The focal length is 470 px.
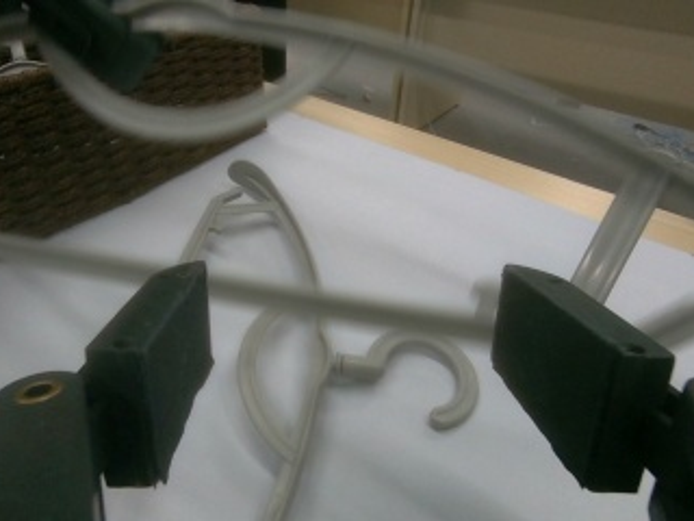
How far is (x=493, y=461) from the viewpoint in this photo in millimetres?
241

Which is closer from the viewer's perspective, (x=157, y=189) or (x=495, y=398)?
(x=495, y=398)

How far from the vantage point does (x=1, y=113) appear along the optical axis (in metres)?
0.293

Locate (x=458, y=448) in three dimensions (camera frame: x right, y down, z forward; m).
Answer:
(0.056, 0.096, 0.245)

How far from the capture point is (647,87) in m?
1.443

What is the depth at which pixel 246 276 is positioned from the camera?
0.334 metres

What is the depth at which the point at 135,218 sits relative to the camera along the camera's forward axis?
380 millimetres

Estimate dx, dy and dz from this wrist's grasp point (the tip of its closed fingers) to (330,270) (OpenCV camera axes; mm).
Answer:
(-12, -2, 232)

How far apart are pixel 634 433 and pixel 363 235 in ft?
1.015

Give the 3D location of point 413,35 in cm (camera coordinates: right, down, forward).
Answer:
(23.7, -81.6, 173.2)

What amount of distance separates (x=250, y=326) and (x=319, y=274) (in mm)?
78

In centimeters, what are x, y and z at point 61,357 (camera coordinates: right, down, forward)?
(-17.2, 5.8, 27.0)

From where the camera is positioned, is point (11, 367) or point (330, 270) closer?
point (11, 367)

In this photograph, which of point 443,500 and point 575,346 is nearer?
point 575,346

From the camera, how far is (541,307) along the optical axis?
8.9cm

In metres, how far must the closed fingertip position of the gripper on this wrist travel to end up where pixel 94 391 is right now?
0.061

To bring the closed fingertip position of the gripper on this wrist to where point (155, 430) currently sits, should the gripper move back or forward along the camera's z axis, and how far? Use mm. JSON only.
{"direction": "back", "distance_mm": 44}

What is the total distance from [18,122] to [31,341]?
0.151 metres

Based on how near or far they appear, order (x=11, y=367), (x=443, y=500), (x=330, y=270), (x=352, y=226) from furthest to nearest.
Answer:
(x=352, y=226), (x=330, y=270), (x=11, y=367), (x=443, y=500)

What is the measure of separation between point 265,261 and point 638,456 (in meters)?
0.293

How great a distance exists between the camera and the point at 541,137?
6.917 feet

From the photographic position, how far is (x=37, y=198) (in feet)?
1.092

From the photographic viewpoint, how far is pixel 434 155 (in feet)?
1.726

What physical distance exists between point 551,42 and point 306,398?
1.618m

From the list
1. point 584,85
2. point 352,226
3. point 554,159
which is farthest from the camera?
point 554,159

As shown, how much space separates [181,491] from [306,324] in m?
0.121

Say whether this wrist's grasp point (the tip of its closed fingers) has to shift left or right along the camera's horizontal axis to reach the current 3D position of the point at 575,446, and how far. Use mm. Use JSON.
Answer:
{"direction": "right", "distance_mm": 37}
